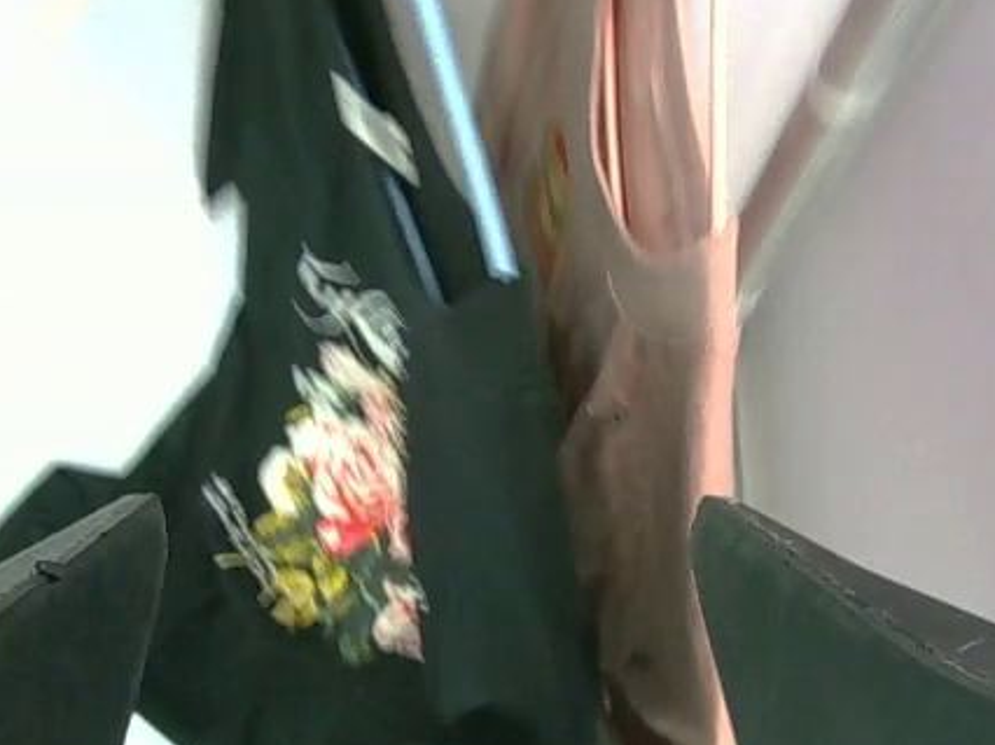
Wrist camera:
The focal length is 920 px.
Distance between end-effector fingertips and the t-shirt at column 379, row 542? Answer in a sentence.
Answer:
From the end effector fingertips to the t-shirt at column 379, row 542 it is 40.4 centimetres.
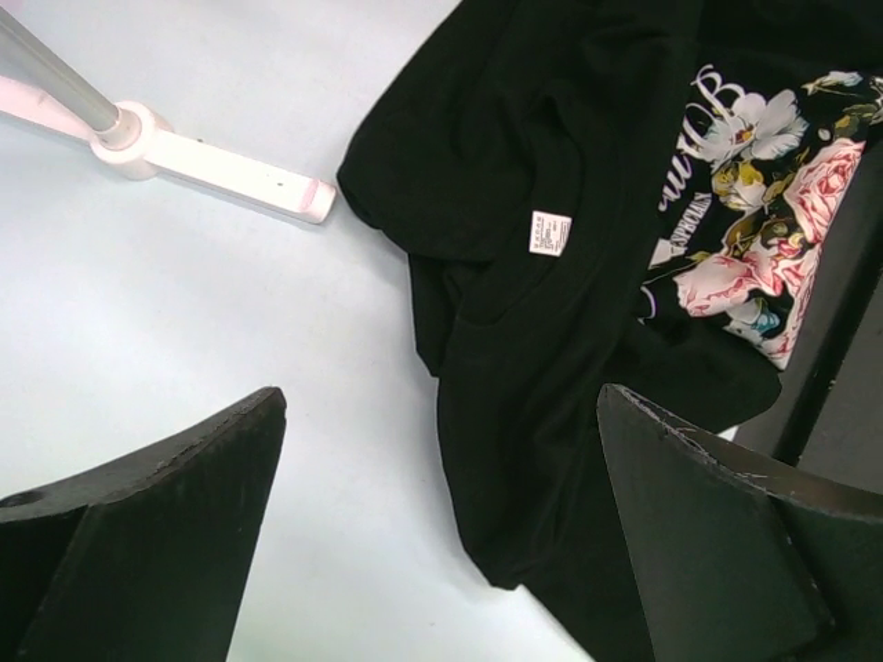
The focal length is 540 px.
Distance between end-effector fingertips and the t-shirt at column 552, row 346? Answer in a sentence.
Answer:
From the end effector fingertips to the t-shirt at column 552, row 346 it is 20.7 centimetres.
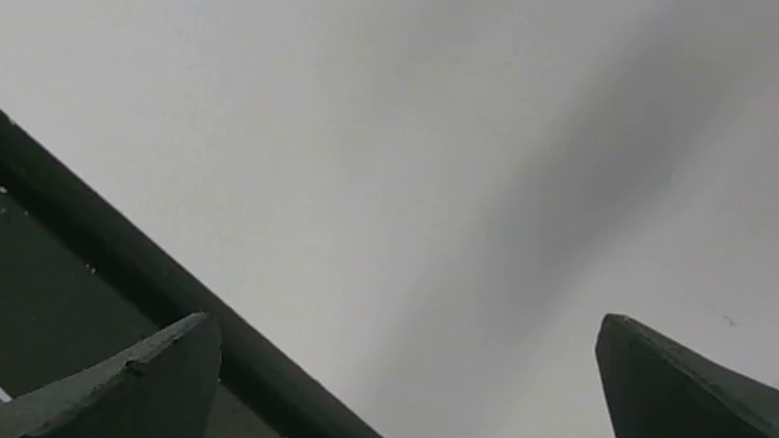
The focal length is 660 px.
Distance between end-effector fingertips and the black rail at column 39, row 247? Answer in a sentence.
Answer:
From the end effector fingertips to the black rail at column 39, row 247 it is 34.2 centimetres.
